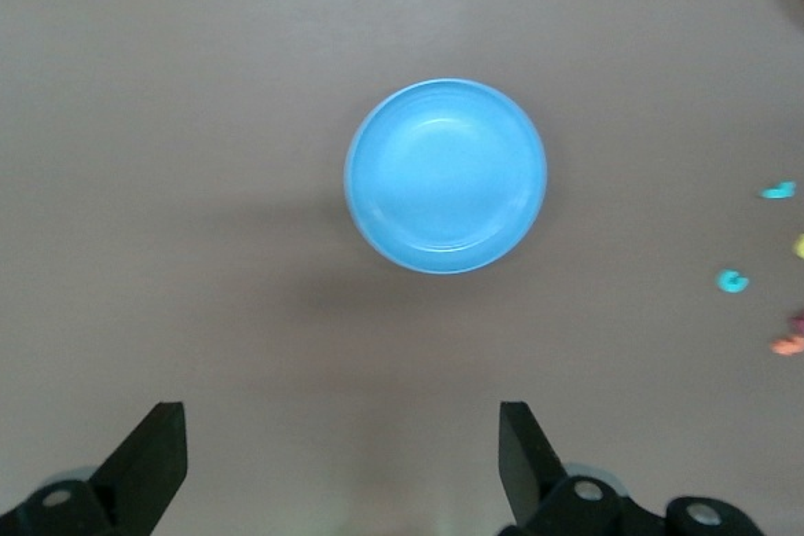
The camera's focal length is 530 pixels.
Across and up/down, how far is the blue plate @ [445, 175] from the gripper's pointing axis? 7.9 cm right, then 6.6 cm up
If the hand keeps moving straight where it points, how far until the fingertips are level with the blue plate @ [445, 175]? 39.2 cm
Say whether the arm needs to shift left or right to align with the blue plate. Right
